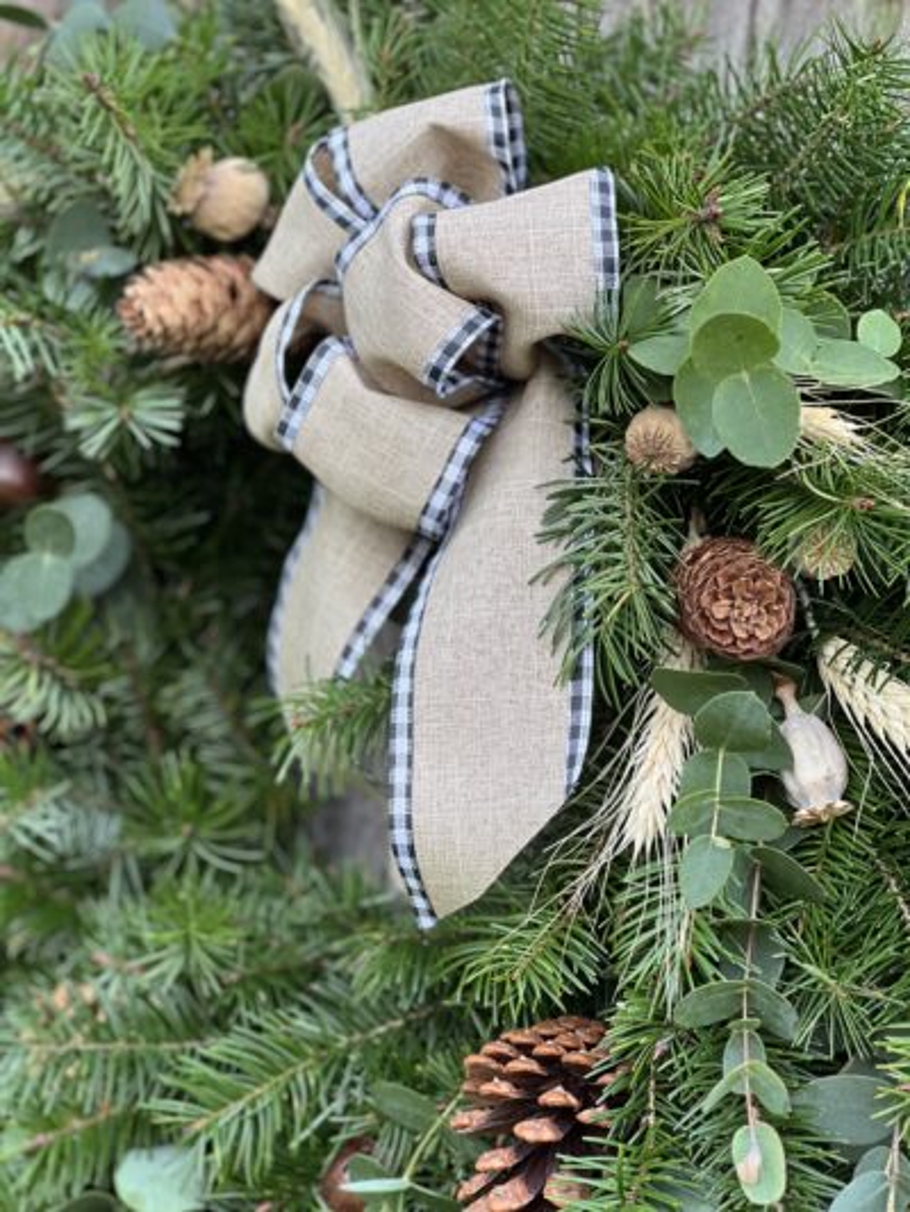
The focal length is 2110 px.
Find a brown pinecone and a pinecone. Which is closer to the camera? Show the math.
Brown pinecone: at (533, 1113), depth ≈ 66.2 cm
Pinecone: at (196, 308), depth ≈ 80.4 cm
Comparison: 66.2 < 80.4
Closer: brown pinecone
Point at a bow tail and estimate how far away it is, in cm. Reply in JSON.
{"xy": [485, 674], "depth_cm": 67.4}
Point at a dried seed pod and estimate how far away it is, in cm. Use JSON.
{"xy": [811, 762], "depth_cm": 64.8}
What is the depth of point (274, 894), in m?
0.879
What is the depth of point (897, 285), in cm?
68.7
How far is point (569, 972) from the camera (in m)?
0.662
